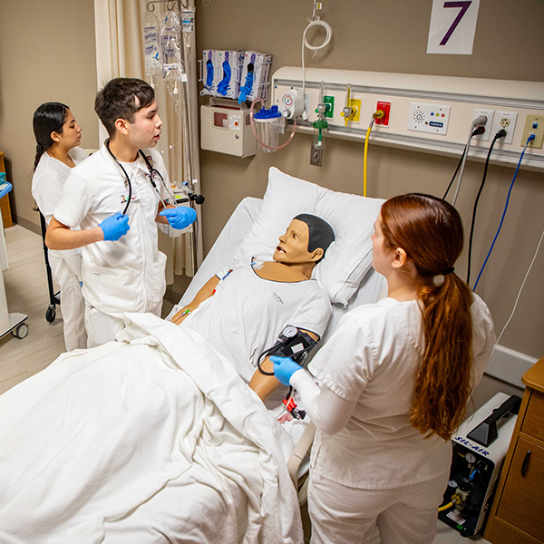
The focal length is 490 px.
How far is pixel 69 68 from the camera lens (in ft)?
11.2

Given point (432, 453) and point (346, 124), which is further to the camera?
point (346, 124)

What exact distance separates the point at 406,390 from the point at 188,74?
209cm

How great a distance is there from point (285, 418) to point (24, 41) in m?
3.61

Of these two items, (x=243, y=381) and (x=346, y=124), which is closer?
(x=243, y=381)

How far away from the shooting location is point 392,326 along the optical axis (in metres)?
1.00

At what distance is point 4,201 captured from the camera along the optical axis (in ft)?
14.5

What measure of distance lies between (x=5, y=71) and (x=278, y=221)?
323cm

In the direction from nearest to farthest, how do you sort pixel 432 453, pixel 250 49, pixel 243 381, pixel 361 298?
pixel 432 453, pixel 243 381, pixel 361 298, pixel 250 49

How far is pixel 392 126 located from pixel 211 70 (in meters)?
1.05

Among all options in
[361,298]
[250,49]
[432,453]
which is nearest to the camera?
[432,453]

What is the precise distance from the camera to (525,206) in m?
1.83

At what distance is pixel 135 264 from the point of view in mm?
2033

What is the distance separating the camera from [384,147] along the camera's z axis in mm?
2131

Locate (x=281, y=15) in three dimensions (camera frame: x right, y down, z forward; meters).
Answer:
(0.04, -1.19, 2.26)

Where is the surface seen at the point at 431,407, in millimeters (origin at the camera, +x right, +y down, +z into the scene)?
(342, 291, 1047)

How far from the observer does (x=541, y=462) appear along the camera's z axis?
1649 mm

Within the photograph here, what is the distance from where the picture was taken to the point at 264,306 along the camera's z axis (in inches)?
75.1

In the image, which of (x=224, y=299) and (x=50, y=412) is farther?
(x=224, y=299)

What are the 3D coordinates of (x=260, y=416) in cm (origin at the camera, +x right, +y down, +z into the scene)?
(-3, 44, 147)

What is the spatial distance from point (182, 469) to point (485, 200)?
1.48m

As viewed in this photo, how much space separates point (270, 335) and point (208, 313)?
0.88 ft

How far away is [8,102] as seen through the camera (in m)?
4.14
